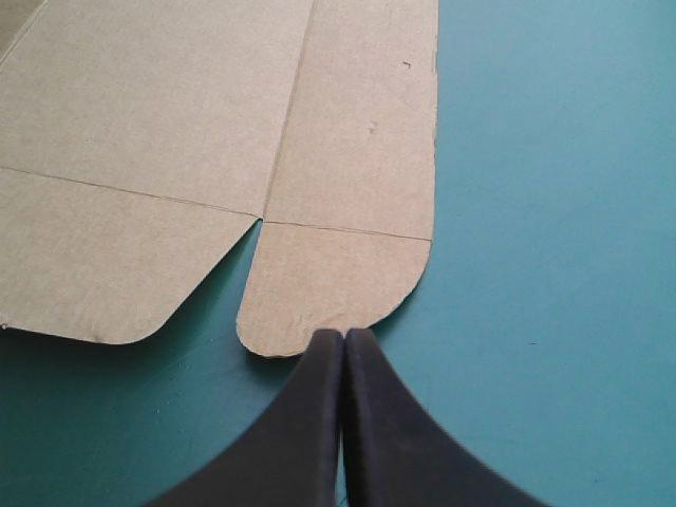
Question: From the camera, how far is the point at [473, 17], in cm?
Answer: Roughly 41.4 cm from the viewpoint.

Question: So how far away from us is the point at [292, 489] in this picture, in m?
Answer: Roughly 0.062 m.

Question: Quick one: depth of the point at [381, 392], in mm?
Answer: About 89 mm from the camera.

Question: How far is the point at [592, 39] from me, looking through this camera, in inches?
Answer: Around 15.8 in.

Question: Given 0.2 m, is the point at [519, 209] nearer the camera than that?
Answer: Nope

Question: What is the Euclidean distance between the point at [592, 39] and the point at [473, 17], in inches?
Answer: I'd say 3.5 in.

